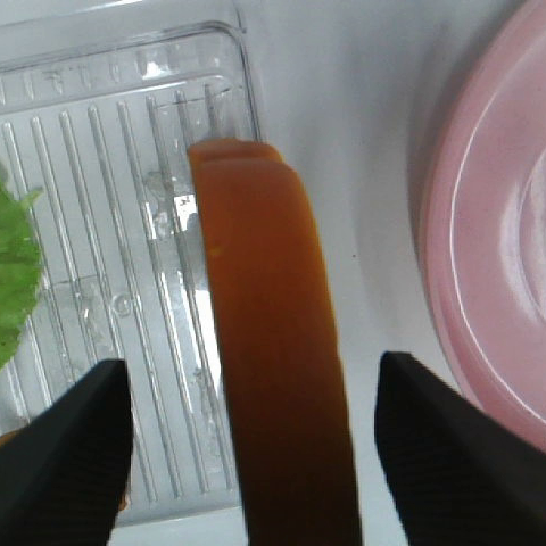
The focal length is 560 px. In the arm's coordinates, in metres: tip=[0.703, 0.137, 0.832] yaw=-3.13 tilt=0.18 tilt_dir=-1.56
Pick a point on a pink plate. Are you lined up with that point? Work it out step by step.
Pink plate: at (520, 221)
Going straight down, the gripper lands at: (248, 395)
Offset right in the image ~ 0.102 m
Offset up in the image ~ 0.026 m
Image right, in the arm's axes = (cos(yaw), sin(yaw)) = (cos(-3.13), sin(-3.13)) = (-1.000, -0.012)
Image up, in the arm's axes = (-sin(yaw), cos(yaw)) = (0.012, -1.000)
Move = offset right * image right + offset up * image up = 0.102 * (-1.000, -0.012) + 0.026 * (0.012, -1.000) = (-0.102, -0.027) m
Target = tip + move = (0.703, 0.137) + (-0.102, -0.027) = (0.601, 0.110) m
Length of the move = sqrt((-0.102)**2 + (-0.027)**2) = 0.106 m
Lined up (within 0.02 m)? 0.106 >= 0.02, so no
